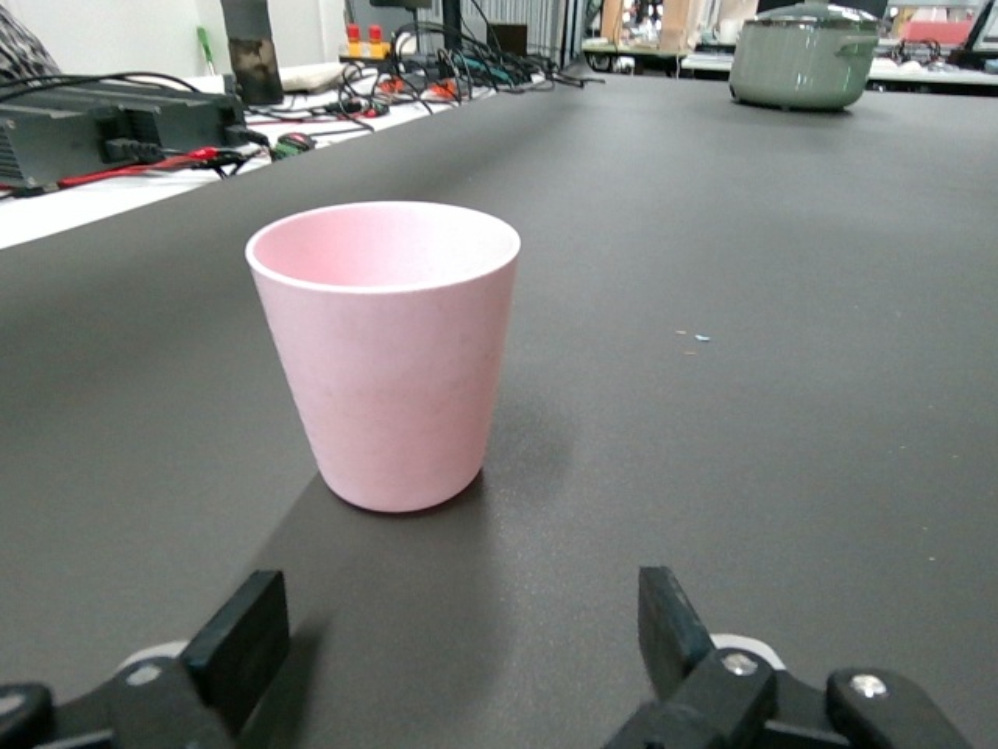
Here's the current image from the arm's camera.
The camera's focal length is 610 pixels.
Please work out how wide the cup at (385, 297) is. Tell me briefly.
The width of the cup at (385, 297) is 6.3 cm.

